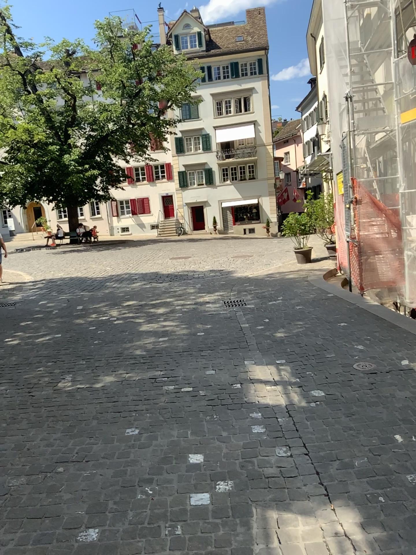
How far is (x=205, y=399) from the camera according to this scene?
3748mm

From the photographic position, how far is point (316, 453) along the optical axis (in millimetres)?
2785

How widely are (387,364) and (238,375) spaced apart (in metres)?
1.33

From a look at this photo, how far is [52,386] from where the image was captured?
427cm

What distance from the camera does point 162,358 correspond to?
4.88m

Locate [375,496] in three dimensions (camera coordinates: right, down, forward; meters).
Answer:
(0.84, 1.11, 2.33)

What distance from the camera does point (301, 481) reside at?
8.27 feet

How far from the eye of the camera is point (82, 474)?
8.98 feet

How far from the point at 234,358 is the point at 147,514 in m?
2.49

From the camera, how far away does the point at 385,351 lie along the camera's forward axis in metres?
4.42

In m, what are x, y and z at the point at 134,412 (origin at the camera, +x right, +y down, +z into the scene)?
(-0.58, 1.05, 3.58)

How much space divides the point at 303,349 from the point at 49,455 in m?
2.70

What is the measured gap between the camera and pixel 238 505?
235cm

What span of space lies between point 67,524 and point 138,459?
647 mm

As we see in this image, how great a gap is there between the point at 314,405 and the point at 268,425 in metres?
0.44

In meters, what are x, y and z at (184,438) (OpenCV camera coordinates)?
(-0.17, 1.09, 3.11)

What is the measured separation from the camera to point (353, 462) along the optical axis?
265cm
